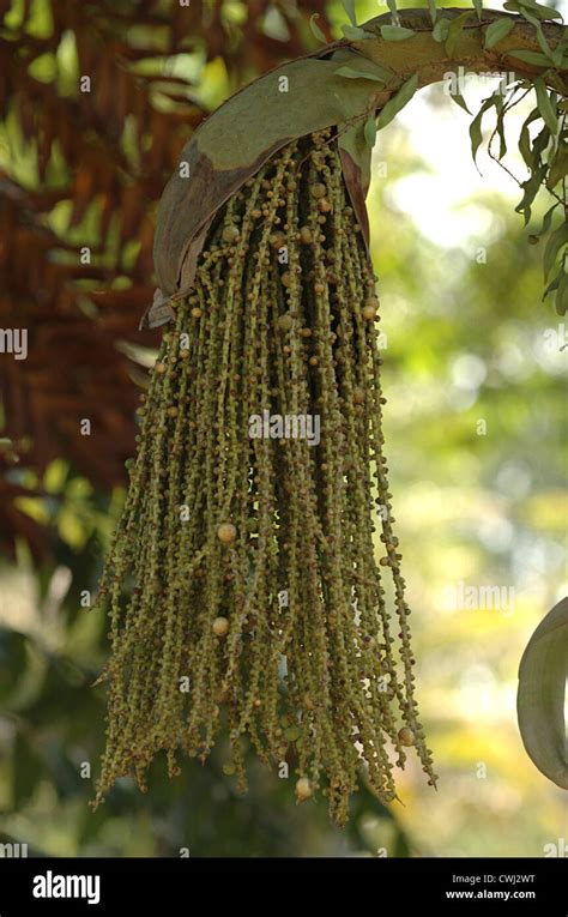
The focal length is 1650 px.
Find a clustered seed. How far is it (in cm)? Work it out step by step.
Pixel: (267, 511)
Edge pixels: (243, 784), (286, 146)
Apparent span = √((286 - 243)² + (784 - 146)²) = 639 px
Actual span ≈ 54.0 cm
Distance = focal length × actual span / apparent span = 1650 × 54.0 / 639 = 139.4 cm
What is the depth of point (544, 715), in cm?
148.1
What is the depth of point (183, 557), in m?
1.383
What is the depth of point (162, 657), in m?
1.397
